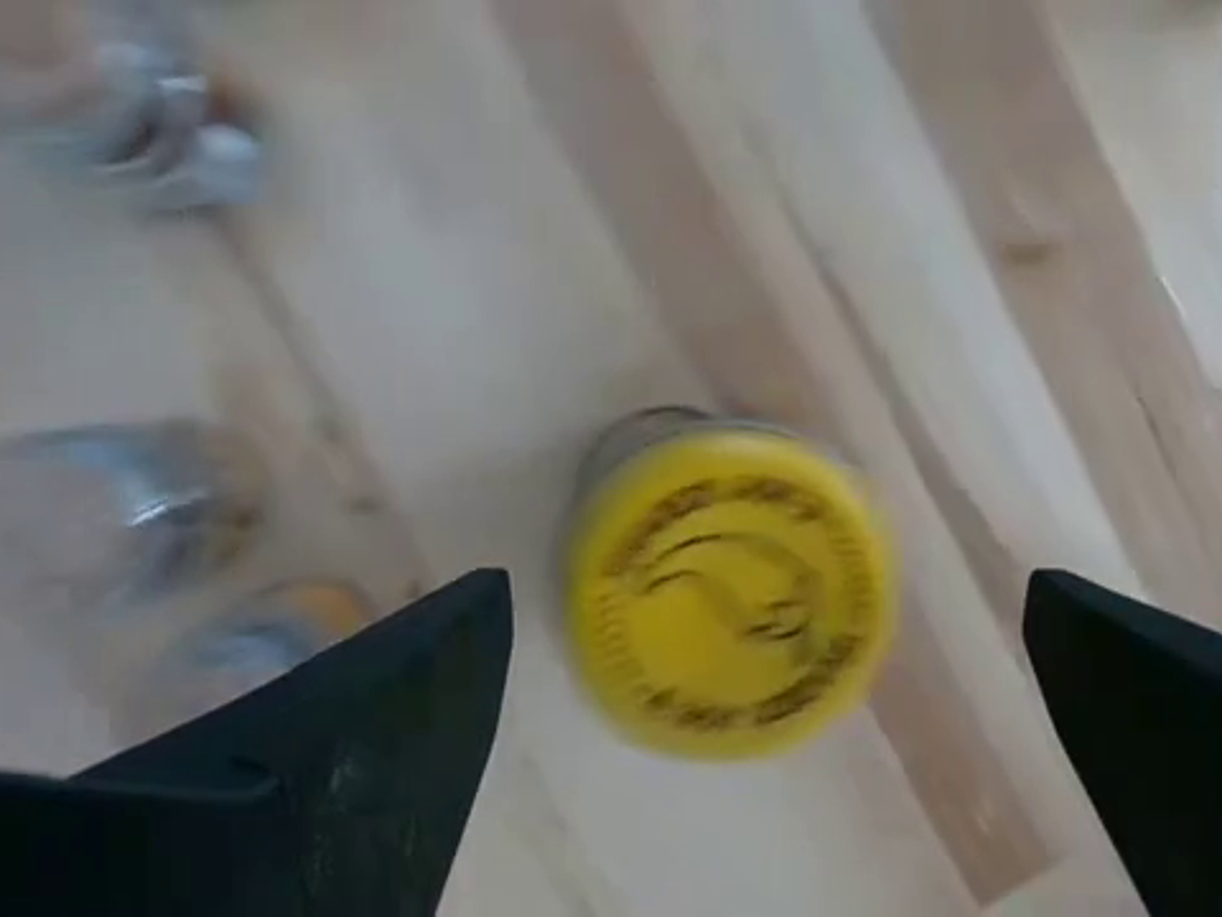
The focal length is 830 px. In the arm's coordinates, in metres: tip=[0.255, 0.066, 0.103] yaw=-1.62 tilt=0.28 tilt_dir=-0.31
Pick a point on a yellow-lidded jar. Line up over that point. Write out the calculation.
Yellow-lidded jar: at (726, 587)
Where the gripper would land: (764, 591)
Gap right in the image ~ -0.006 m
Gap up in the image ~ 0.000 m
Image right, in the arm's axes = (cos(yaw), sin(yaw)) = (cos(-1.62), sin(-1.62)) = (-0.049, -0.999)
Image up, in the arm's axes = (-sin(yaw), cos(yaw)) = (0.999, -0.049)
Move = gap right * image right + gap up * image up = -0.006 * (-0.049, -0.999) + 0.000 * (0.999, -0.049) = (0.000, 0.006) m
New position = tip + move = (0.255, 0.066) + (0.000, 0.006) = (0.255, 0.072) m
Length of the move = sqrt(0.000**2 + 0.006**2) = 0.006 m
Lined up before moving (within 0.02 m)? 0.006 < 0.02, so yes
